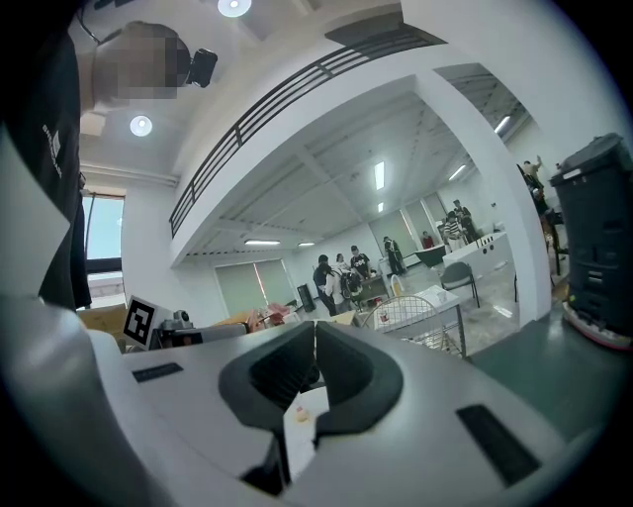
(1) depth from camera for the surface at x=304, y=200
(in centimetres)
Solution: 301 centimetres.
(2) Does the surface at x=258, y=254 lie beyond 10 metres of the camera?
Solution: No.
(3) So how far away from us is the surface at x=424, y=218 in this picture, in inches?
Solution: 180 inches.
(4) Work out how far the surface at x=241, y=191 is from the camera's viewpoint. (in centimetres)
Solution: 166 centimetres.
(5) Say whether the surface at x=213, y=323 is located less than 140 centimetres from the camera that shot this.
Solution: No.
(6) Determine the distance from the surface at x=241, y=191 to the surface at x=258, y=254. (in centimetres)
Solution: 407 centimetres.
